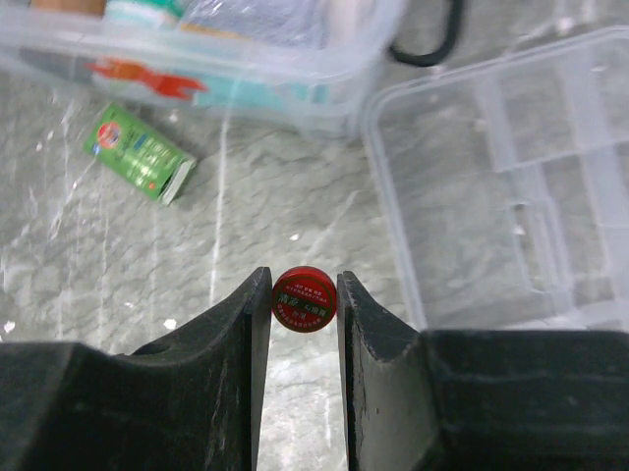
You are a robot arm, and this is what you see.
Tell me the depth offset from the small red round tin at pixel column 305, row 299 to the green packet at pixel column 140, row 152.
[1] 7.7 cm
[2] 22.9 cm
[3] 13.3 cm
[1] 7.7 cm
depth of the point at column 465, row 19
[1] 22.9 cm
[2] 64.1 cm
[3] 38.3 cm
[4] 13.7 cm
[1] 22.9 cm
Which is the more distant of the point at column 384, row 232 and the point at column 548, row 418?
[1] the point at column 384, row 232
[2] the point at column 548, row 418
[1] the point at column 384, row 232
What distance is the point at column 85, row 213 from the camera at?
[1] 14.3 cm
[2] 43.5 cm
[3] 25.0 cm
[3] 25.0 cm
